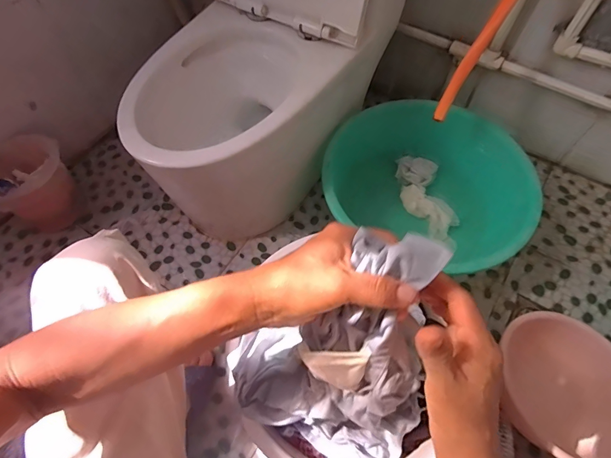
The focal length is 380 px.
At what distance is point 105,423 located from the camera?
0.39 meters

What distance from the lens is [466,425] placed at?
0.924ft

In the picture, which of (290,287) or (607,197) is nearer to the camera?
(290,287)

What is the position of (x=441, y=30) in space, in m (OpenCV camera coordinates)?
(0.350, -0.519, 0.982)

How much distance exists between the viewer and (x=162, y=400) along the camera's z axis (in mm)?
401

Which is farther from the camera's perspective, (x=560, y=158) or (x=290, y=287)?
(x=560, y=158)

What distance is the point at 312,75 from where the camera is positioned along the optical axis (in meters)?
0.72

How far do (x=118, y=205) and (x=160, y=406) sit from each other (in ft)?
2.30

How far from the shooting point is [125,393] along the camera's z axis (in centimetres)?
39.3

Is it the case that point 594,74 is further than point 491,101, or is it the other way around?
point 491,101

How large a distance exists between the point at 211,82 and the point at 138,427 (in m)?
0.69

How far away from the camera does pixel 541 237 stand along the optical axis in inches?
37.50

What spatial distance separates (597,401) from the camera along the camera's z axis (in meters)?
0.76

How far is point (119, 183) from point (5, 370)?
0.79 meters

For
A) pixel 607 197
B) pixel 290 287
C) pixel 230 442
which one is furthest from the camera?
pixel 607 197

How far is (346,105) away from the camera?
0.91 metres

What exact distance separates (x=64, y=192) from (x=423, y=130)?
0.91 meters

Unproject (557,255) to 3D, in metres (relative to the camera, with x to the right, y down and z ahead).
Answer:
(0.591, 0.061, 0.931)

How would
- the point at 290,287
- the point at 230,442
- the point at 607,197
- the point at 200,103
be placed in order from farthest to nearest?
the point at 607,197
the point at 200,103
the point at 230,442
the point at 290,287

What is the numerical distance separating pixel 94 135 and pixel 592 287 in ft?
4.31

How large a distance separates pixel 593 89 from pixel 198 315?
3.210 feet

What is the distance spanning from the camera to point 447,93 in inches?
31.30

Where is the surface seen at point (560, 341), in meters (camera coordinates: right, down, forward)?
(0.504, 0.221, 0.794)
